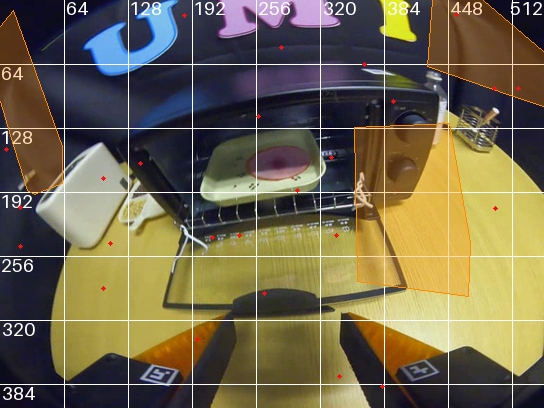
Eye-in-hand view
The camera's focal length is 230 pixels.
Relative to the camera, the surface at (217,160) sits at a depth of three hundred thirty-two millimetres.
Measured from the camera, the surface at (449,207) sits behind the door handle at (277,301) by fifty-two millimetres.
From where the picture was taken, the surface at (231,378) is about one hundred seventy-eight millimetres away.
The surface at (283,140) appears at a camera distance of three hundred thirty-two millimetres.
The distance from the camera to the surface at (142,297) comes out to two hundred seventy-three millimetres.
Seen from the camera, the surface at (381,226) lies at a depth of two hundred seventy-nine millimetres.
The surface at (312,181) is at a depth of two hundred sixty-one millimetres.
